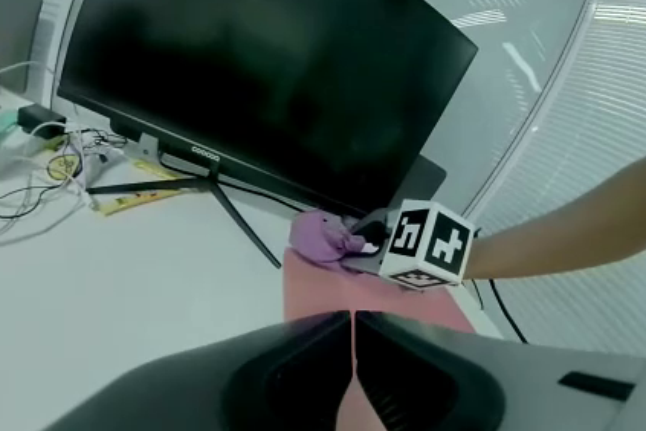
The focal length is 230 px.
### What's the depth to the purple cloth at column 321, row 237?
(a) 331 millimetres
(b) 631 millimetres
(a)

### the purple cloth at column 321, row 237 how wide
(a) 25 millimetres
(b) 93 millimetres
(c) 49 millimetres
(b)

### dist the purple cloth at column 321, row 237 to the black monitor at column 229, row 34?
(a) 513 millimetres
(b) 851 millimetres
(c) 310 millimetres
(d) 1410 millimetres
(c)

